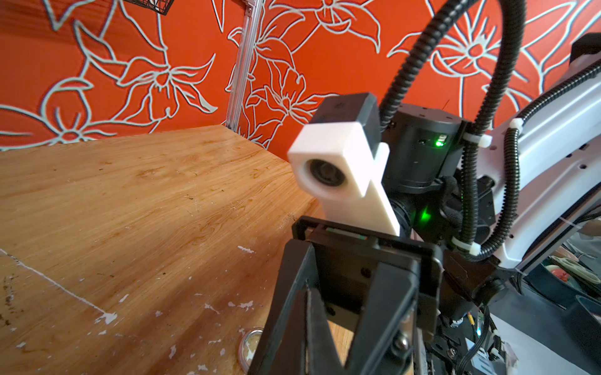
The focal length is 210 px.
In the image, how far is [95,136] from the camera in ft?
1.558

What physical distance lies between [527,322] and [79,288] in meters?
0.783

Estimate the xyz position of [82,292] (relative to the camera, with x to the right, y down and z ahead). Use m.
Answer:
(-0.248, 0.116, 0.234)

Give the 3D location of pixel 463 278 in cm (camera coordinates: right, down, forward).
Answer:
(25.0, 14.7, 33.4)

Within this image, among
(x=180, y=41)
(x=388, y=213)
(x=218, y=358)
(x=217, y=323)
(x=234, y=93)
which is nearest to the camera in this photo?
(x=388, y=213)

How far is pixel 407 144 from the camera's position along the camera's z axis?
161 millimetres

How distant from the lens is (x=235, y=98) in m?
0.799

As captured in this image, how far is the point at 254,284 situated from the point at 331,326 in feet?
0.409

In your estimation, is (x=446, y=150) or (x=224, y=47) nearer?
(x=446, y=150)

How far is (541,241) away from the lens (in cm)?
31.1

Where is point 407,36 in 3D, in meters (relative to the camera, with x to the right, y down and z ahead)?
(0.269, -0.356, 0.556)

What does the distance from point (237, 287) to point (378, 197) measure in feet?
0.882

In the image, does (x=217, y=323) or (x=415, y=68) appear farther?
(x=217, y=323)

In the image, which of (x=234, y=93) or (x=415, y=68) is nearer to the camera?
(x=415, y=68)

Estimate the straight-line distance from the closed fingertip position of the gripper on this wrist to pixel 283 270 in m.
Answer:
0.036

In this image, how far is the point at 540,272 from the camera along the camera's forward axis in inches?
22.23

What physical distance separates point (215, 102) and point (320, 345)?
80.8 centimetres

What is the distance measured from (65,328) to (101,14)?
0.497 m

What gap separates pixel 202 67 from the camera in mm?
639

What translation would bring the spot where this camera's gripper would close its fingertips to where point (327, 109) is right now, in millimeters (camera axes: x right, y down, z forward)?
(11, -82, 6)

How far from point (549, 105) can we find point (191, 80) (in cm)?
74.7

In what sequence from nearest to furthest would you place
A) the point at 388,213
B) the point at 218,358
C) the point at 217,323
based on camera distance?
1. the point at 388,213
2. the point at 218,358
3. the point at 217,323

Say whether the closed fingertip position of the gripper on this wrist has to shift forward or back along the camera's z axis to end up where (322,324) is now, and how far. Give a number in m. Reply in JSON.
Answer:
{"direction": "back", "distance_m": 0.022}

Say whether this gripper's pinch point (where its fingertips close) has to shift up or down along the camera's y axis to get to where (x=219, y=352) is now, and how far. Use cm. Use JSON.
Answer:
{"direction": "down", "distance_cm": 12.8}

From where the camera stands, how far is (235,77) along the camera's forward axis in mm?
765

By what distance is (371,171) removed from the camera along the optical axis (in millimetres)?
98

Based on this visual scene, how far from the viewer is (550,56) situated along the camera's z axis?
46.7cm
